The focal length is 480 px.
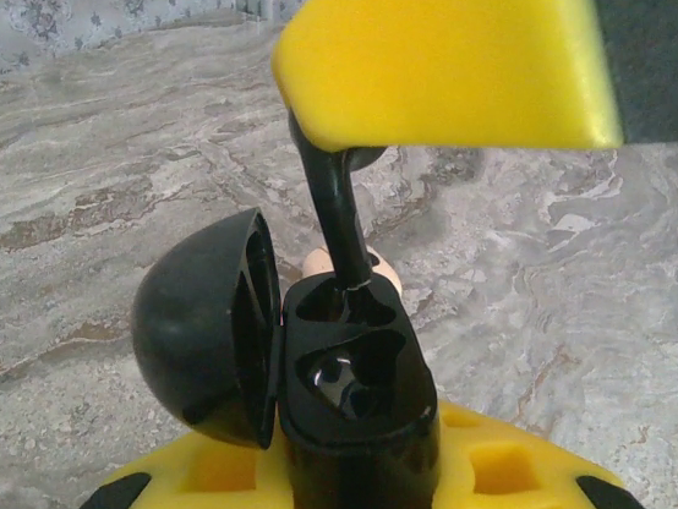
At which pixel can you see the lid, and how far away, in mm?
(202, 330), 56 mm

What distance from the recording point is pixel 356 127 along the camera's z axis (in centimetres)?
6.0

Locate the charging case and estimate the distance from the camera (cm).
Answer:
(361, 405), 6.7 cm

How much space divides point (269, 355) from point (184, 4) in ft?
2.223

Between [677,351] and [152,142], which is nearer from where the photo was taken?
[677,351]

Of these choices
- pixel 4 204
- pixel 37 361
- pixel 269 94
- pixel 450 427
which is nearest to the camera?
pixel 450 427

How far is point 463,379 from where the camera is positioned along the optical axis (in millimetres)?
240

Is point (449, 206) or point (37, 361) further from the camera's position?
point (449, 206)

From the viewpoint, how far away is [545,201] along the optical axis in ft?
1.210

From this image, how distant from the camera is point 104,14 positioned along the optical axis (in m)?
0.533

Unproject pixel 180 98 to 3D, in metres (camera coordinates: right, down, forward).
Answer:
(-0.144, -0.142, 0.437)

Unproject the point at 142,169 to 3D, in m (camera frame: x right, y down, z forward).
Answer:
(-0.142, -0.061, 0.349)

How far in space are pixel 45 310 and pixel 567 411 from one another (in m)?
0.266

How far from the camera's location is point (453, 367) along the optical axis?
0.244 meters

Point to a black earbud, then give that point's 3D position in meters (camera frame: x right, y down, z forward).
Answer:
(333,214), at (-0.001, -0.006, 0.073)

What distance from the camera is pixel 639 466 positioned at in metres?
0.212

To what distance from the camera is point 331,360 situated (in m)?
0.072

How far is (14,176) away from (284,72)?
1.119 ft

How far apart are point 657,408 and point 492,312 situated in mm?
93

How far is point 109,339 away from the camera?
0.781 ft
